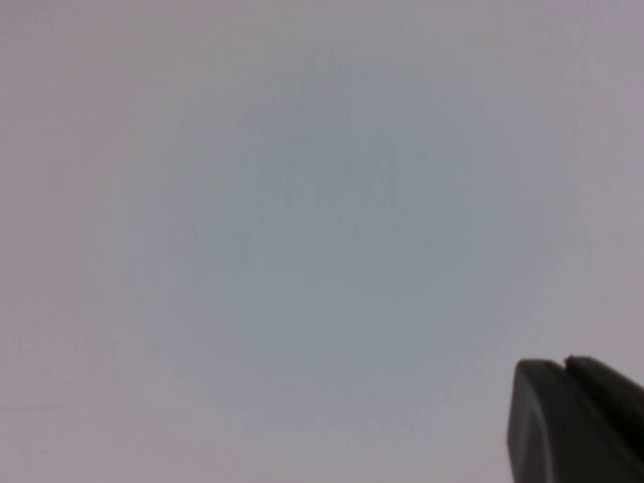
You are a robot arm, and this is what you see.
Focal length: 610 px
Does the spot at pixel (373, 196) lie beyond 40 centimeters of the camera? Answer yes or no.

no

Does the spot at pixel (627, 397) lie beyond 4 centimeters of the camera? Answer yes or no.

yes

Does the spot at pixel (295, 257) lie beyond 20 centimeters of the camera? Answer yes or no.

yes

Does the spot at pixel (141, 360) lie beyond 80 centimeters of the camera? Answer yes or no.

no

